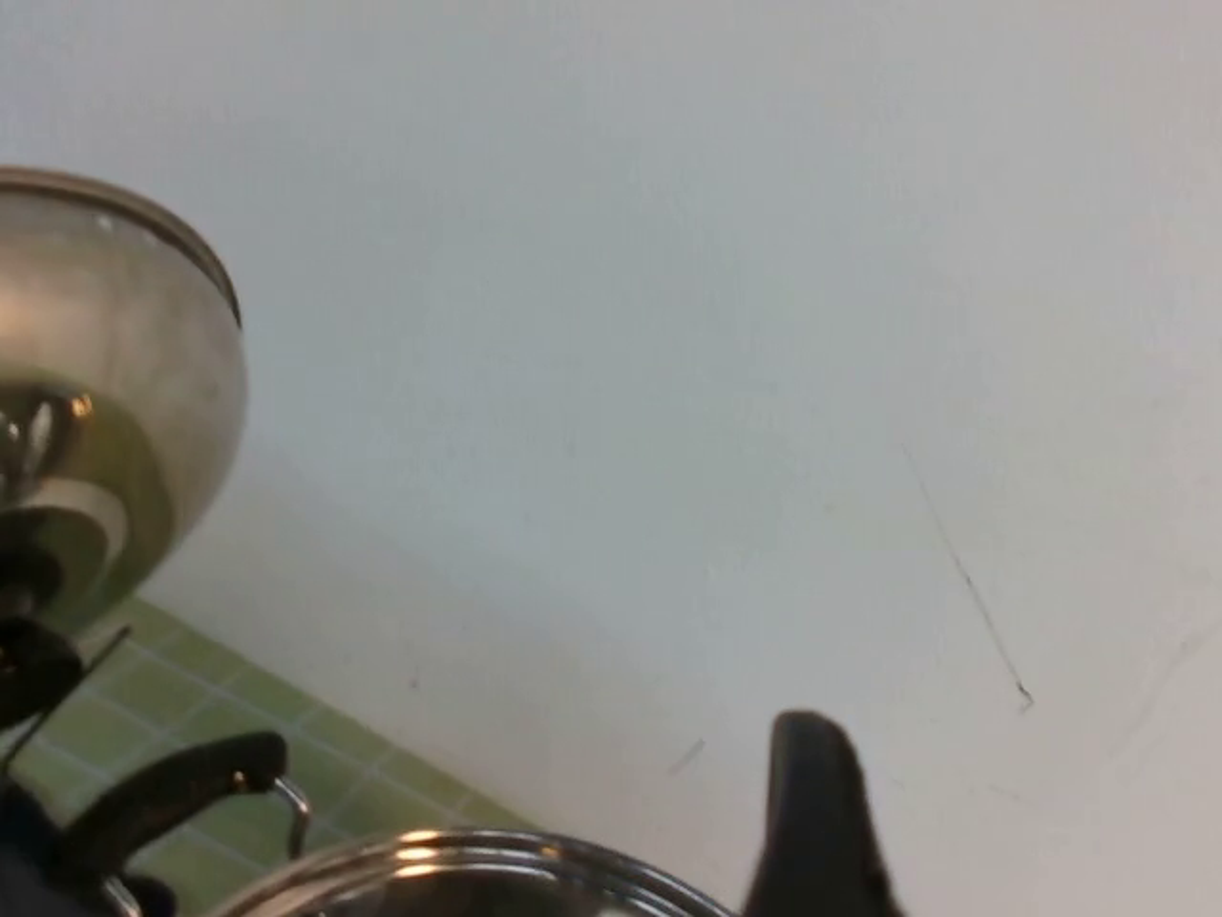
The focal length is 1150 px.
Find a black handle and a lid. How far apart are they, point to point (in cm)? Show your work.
Black handle: at (180, 784), depth ~ 34.9 cm
Lid: at (440, 874), depth ~ 36.1 cm
Difference in the image plane ~ 8.2 cm
Depth difference = 36.1 - 34.9 = 1.2 cm
Distance = sqrt(difference in the image plane**2 + depth difference**2) = sqrt(8.2**2 + 1.2**2) = 8.3 cm
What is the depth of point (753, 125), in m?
0.415
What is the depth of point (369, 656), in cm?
58.2
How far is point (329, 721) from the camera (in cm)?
58.9
